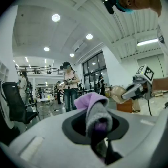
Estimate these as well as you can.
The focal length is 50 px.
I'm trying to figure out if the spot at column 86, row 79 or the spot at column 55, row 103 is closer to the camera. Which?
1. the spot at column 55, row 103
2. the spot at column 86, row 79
1. the spot at column 55, row 103
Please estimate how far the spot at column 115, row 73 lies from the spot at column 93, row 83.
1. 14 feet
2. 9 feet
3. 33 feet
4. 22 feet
2. 9 feet
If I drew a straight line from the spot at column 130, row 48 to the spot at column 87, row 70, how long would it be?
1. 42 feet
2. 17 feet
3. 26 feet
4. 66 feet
2. 17 feet
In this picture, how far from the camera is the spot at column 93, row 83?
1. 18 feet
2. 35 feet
1. 18 feet
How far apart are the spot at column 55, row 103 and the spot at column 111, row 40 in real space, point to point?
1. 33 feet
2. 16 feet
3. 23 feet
2. 16 feet
